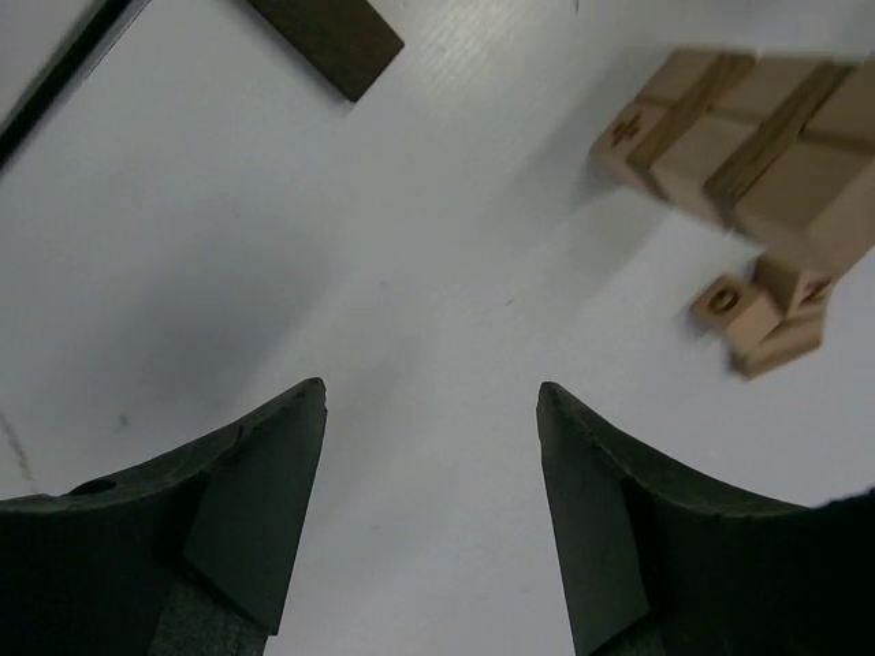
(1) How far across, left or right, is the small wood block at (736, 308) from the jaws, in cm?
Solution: 16.5 right
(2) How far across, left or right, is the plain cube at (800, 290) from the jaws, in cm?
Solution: 20.2 right
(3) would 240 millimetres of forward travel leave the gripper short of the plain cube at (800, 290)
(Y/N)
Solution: N
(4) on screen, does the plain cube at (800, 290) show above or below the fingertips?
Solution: above
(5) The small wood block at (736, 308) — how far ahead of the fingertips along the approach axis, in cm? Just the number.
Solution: 11.9
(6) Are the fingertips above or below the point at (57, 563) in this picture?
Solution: above
